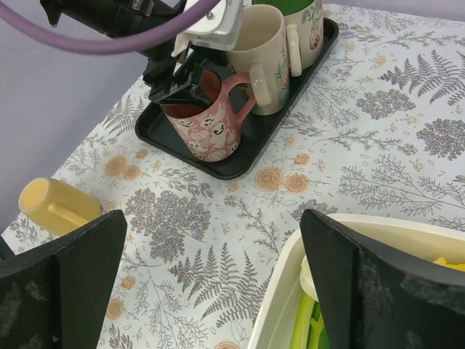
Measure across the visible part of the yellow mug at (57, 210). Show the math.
Real size: about 7.3 cm
Edges: (47, 230), (70, 185)
Size in the image = sqrt((70 - 47)^2 + (230 - 185)^2) = 51 px
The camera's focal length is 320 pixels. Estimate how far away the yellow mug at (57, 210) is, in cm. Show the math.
Depth = focal length * real size / size in the image = 320 * 7.3 / 51 = 45.8 cm
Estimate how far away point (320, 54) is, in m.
0.514
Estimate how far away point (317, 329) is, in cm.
32.2
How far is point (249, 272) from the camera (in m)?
0.401
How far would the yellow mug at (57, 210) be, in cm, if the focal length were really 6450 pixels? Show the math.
Depth = focal length * real size / size in the image = 6450 * 7.3 / 51 = 923.2 cm
